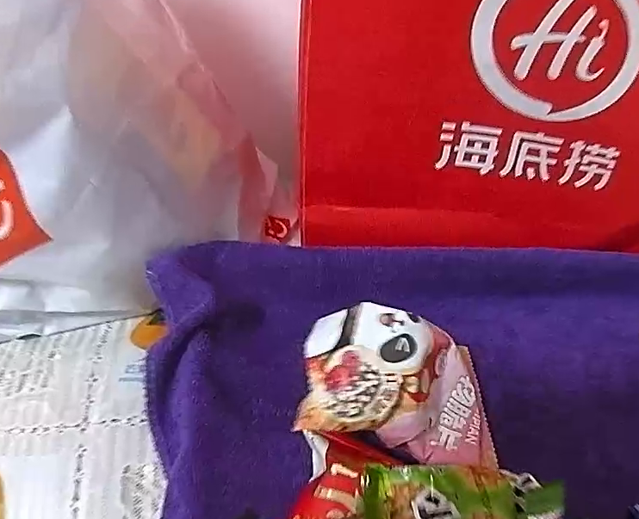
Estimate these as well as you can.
Estimate the extra distance from the camera to the spot at pixel [250, 168] compared with the spot at pixel [152, 442]. Answer in a sentence.
=> From the camera, the spot at pixel [250, 168] is more distant than the spot at pixel [152, 442] by 4 inches.
How far off is the spot at pixel [170, 294] from the spot at pixel [199, 30]? Answer in a sentence.
=> distance from the spot at pixel [199, 30] to the spot at pixel [170, 294] is roughly 7 inches
Which sits further from the lens, the spot at pixel [77, 149] or the spot at pixel [170, 294]? Answer in a sentence.
=> Looking at the spot at pixel [170, 294] and the spot at pixel [77, 149], the one further back is the spot at pixel [170, 294].
Find the distance between the spot at pixel [559, 6] and the spot at pixel [77, 149]. Answer in a sentence.
=> The spot at pixel [559, 6] and the spot at pixel [77, 149] sit about 8 inches from each other.
Can you tell how far the spot at pixel [351, 139] is from the camera? Answer in a sentence.
=> The picture puts the spot at pixel [351, 139] at a depth of 10 inches.
Could you estimate how much farther the spot at pixel [199, 30] is from the camera than the spot at pixel [559, 6]? Answer in a sentence.
=> The spot at pixel [199, 30] is more remote from the camera than the spot at pixel [559, 6] by 5 inches.
How far do you reckon the spot at pixel [152, 442] is from the spot at pixel [250, 168]? Answer in a sentence.
=> The straight-line distance between the spot at pixel [152, 442] and the spot at pixel [250, 168] is 6 inches.
